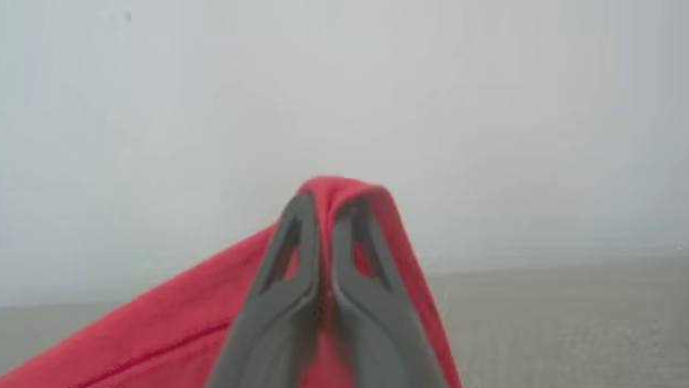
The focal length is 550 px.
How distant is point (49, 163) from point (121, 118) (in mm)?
127

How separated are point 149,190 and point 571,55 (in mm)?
475

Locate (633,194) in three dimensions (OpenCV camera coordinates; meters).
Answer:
(0.280, 0.000, 0.518)

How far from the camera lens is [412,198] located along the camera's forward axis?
22.35 inches

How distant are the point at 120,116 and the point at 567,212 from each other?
1.613 ft

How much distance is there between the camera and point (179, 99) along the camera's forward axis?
1.911 feet

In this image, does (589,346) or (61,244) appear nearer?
(589,346)

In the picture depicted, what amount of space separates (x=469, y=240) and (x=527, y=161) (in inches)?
4.08

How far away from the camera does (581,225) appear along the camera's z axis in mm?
541

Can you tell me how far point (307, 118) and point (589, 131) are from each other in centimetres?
27.5

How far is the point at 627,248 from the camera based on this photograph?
539 millimetres

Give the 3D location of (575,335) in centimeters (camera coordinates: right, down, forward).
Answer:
(14.2, 8.7, 33.1)

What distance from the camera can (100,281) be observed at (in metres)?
0.705

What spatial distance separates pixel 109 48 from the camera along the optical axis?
1.895 ft

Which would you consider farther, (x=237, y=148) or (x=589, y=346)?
(x=237, y=148)

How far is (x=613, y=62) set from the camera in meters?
0.477

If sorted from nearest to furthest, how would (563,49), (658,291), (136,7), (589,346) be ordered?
(589,346) → (658,291) → (563,49) → (136,7)

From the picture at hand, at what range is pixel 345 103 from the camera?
54.5 centimetres

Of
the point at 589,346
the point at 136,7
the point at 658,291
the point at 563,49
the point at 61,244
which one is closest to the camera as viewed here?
the point at 589,346

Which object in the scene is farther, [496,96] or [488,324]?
[496,96]

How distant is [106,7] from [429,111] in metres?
0.354

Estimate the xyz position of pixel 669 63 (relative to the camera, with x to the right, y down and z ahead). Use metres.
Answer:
(0.286, -0.115, 0.468)

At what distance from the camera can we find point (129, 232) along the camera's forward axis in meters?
0.665
